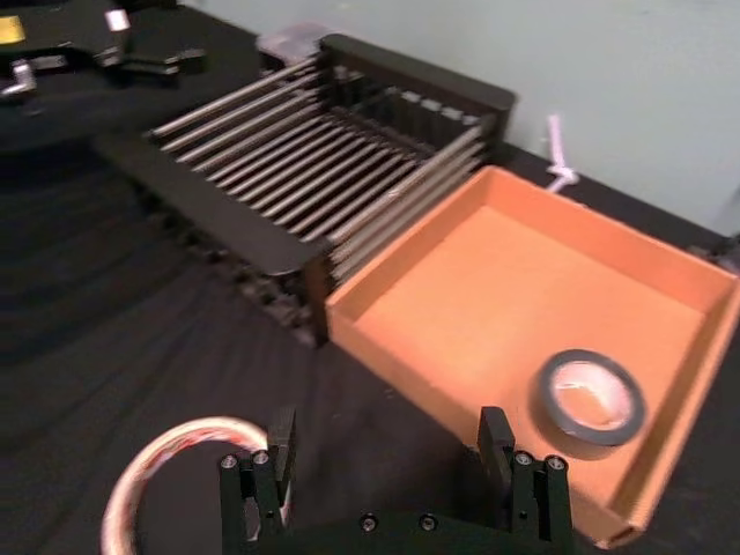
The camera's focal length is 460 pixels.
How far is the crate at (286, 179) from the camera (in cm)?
41.4
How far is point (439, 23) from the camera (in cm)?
46.9
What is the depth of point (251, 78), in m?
0.594
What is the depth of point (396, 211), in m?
0.306
